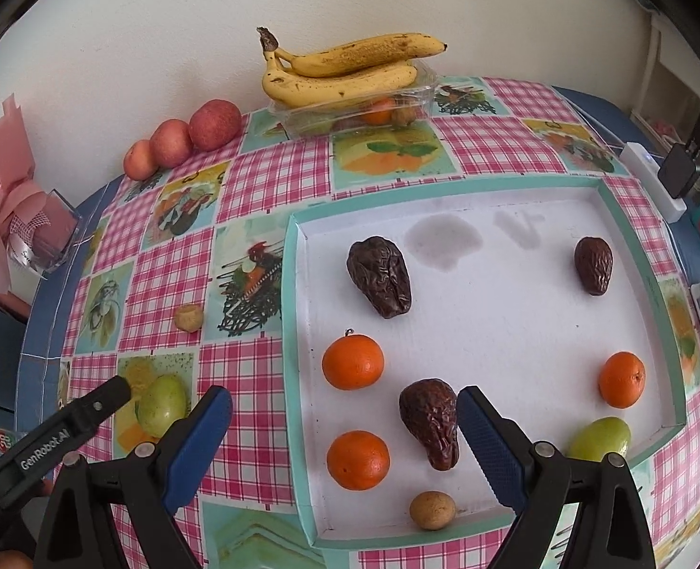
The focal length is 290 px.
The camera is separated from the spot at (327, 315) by 20.4 cm.
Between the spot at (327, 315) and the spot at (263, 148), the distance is 25.3 cm.
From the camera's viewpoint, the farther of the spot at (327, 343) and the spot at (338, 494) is the spot at (327, 343).
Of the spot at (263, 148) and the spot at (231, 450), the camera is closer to the spot at (231, 450).
